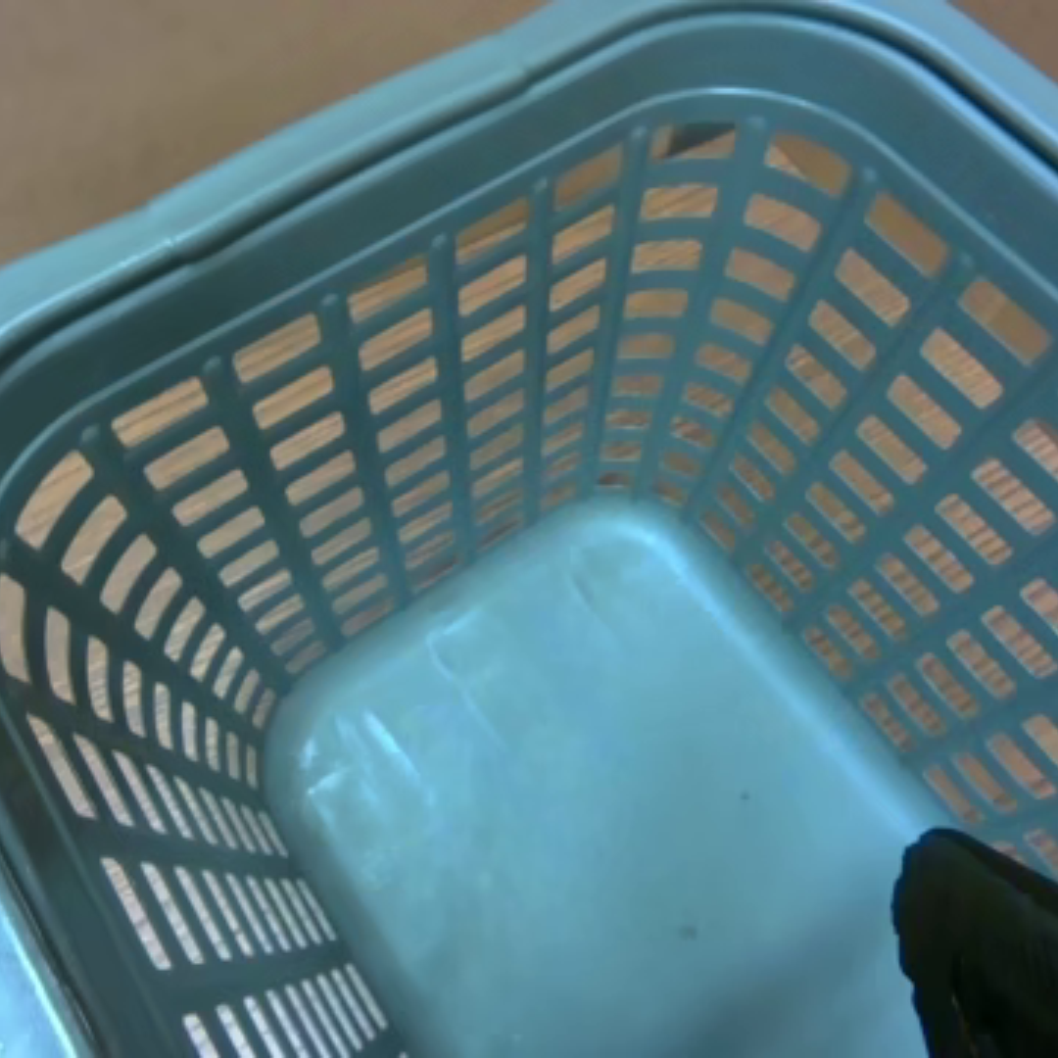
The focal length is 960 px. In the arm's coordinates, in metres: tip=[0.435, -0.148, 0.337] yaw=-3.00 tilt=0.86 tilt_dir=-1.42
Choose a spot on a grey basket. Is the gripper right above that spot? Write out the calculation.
Grey basket: at (718, 274)
Where the gripper would land: (449, 938)
Error right in the picture ≈ 0.085 m
Error up in the picture ≈ 0.194 m
Picture right, in the arm's axes = (cos(yaw), sin(yaw)) = (cos(-3.00), sin(-3.00)) = (-0.990, -0.141)
Picture up, in the arm's axes = (-sin(yaw), cos(yaw)) = (0.141, -0.990)
Move = error right × picture right + error up × picture up = 0.085 × (-0.990, -0.141) + 0.194 × (0.141, -0.990) = (-0.057, -0.204) m
New position = tip + move = (0.435, -0.148) + (-0.057, -0.204) = (0.378, -0.352) m
Distance to move = √((-0.057)² + (-0.204)²) = 0.212 m
Lined up (within 0.02 m)? 0.212 ≥ 0.02, so no
